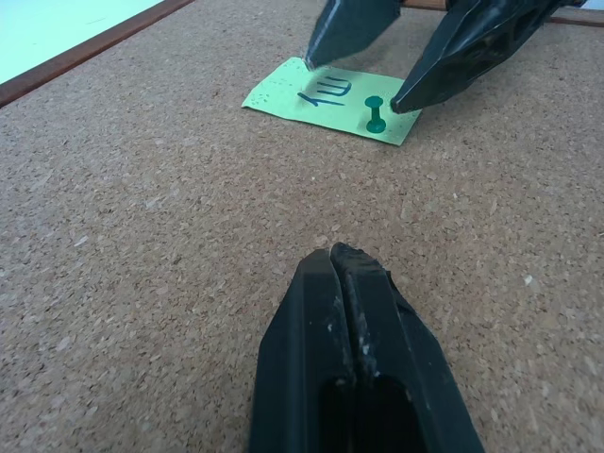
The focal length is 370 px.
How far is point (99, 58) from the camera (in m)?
0.213
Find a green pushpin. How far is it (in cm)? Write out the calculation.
Pixel: (376, 126)
Edges: (374, 95), (376, 133)
Apparent size = √((376 - 374)² + (133 - 95)²) = 38 px
Physical size ≈ 1.4 cm
Distance from the camera = focal length · physical size / apparent size = 370 · 1.4 / 38 = 13.6 cm
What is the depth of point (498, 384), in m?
0.084
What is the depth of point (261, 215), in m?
0.123
